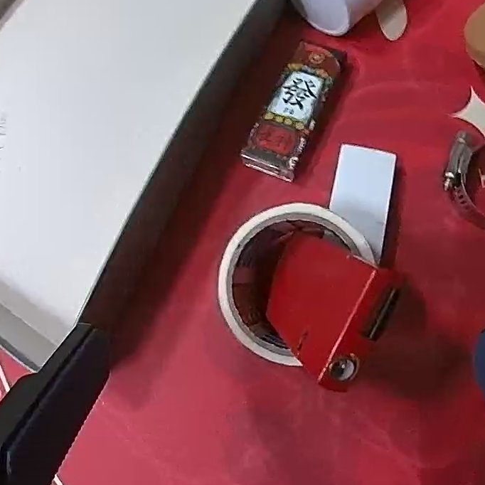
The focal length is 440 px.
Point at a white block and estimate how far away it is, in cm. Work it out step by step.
Position in the image: (366, 188)
Endpoints: (329, 197), (391, 207)
Size in the image = √((391 - 329)² + (207 - 197)²) = 63 px
Real size ≈ 2.5 cm
Depth = focal length × real size / size in the image = 440 × 2.5 / 63 = 17.5 cm
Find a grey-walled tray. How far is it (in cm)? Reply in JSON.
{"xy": [89, 39], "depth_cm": 21.6}
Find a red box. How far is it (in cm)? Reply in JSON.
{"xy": [331, 309], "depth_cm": 11.1}
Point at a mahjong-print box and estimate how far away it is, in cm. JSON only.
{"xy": [295, 110], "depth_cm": 18.4}
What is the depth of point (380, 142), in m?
0.188
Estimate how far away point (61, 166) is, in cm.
19.1
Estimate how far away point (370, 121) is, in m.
0.191
